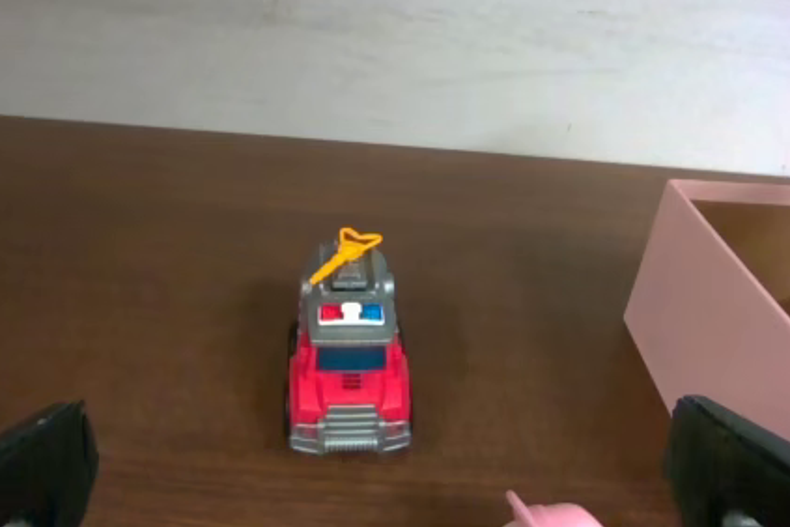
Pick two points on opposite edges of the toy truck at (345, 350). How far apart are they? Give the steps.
Physical span ≈ 10.6 cm
Edges: (342, 230), (349, 451)
Apparent span = √((349 − 342)² + (451 − 230)²) = 221 px
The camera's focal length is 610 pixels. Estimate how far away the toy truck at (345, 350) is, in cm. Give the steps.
Depth = focal length × physical span ÷ apparent span = 610 × 10.6 ÷ 221 = 29.3 cm
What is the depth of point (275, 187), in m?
0.539
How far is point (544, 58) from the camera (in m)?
0.582
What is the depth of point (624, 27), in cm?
56.2
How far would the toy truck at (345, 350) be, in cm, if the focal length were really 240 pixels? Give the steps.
Depth = focal length × physical span ÷ apparent span = 240 × 10.6 ÷ 221 = 11.5 cm
